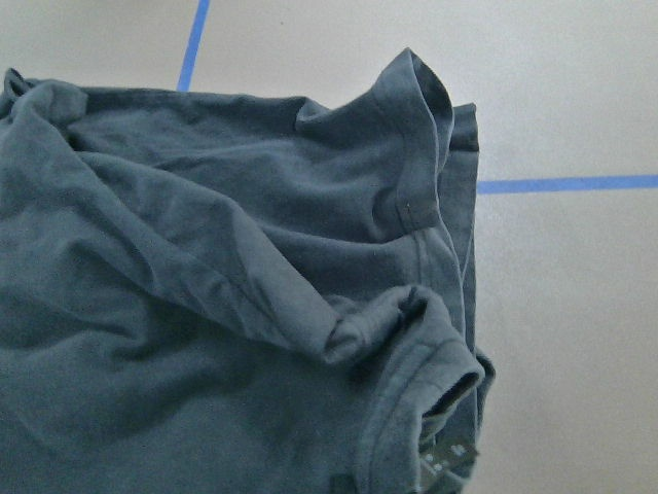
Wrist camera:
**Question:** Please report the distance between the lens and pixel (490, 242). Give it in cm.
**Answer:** 27.8 centimeters

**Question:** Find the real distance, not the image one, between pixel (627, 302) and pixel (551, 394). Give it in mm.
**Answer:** 70 millimeters

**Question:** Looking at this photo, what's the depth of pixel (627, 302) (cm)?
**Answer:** 25.2 centimeters

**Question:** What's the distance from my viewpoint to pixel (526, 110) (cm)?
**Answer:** 33.2 centimeters

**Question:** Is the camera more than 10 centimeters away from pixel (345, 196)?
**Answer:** yes

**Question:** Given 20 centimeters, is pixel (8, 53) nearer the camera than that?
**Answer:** no

